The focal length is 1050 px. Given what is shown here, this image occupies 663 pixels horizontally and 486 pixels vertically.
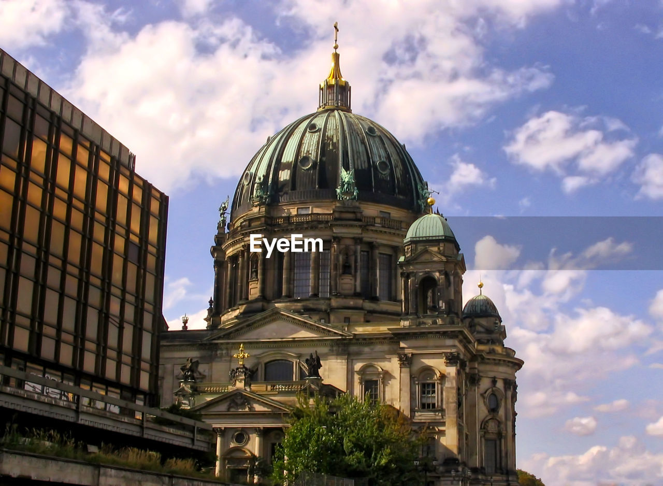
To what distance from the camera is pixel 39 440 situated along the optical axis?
32281 mm

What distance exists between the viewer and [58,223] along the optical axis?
154 feet

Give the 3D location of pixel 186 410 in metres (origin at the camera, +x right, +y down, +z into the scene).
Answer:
(-9.06, 10.41, 65.19)

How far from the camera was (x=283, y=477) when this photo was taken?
193 feet

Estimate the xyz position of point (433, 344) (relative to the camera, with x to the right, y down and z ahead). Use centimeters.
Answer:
(765, 765, 7856)

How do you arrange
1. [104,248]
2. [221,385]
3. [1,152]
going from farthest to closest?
[221,385] > [104,248] > [1,152]

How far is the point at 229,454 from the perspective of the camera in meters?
73.5

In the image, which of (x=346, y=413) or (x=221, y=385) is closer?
(x=346, y=413)

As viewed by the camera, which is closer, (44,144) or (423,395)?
(44,144)

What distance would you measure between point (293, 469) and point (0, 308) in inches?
960

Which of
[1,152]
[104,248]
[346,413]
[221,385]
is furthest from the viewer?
[221,385]

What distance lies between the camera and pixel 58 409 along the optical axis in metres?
37.8

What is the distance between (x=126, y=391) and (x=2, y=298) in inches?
476

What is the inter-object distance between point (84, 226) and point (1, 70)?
855 centimetres

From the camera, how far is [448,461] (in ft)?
248

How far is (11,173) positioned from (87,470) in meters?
16.5

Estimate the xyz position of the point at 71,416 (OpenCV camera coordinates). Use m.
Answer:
(-9.53, 6.34, 38.28)

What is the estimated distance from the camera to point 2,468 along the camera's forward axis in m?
27.6

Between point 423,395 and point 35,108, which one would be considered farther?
point 423,395

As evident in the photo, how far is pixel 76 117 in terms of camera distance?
5119cm

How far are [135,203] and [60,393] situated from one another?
17631mm

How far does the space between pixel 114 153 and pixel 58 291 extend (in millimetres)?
10807

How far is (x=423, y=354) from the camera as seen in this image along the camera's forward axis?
78.7 meters
